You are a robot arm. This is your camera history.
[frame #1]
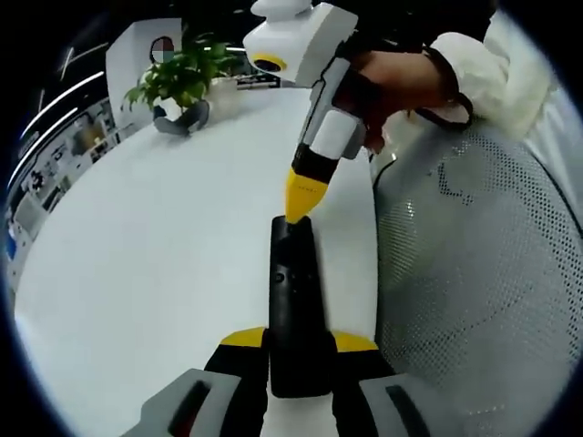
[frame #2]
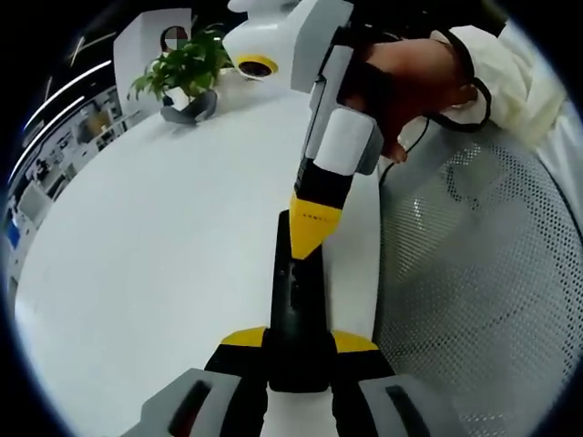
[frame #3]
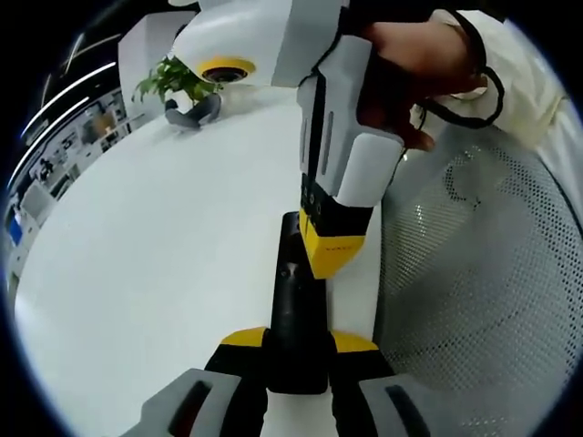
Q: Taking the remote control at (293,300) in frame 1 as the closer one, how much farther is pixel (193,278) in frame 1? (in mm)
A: approx. 36 millimetres
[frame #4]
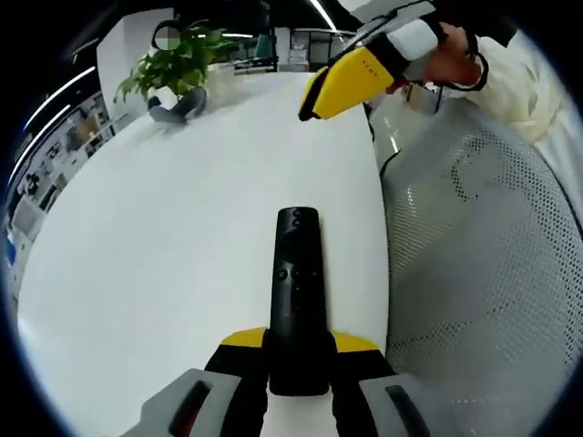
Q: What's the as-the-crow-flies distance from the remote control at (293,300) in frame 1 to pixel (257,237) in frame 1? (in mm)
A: approx. 87 millimetres
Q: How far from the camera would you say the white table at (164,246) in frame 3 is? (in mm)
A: approx. 169 millimetres
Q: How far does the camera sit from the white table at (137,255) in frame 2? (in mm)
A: approx. 155 millimetres
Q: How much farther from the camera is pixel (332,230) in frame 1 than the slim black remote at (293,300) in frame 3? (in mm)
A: 59 millimetres
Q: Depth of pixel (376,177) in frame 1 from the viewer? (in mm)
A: approx. 249 millimetres
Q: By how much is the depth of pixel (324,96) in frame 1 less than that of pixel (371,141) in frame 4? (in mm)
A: 201 millimetres
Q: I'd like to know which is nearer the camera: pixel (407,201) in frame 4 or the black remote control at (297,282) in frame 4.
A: the black remote control at (297,282) in frame 4
